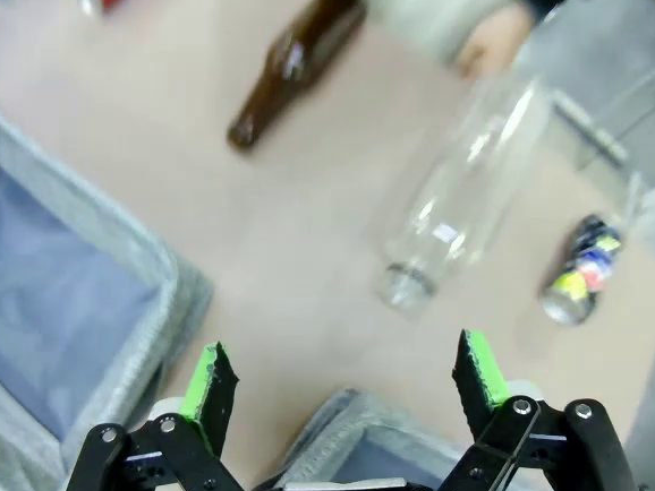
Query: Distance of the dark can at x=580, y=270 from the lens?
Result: 32.8 centimeters
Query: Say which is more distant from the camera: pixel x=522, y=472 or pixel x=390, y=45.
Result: pixel x=390, y=45
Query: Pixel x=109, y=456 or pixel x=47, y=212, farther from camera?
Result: pixel x=47, y=212
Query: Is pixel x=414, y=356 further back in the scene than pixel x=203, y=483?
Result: yep
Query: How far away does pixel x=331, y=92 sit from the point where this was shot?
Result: 37.3 centimeters
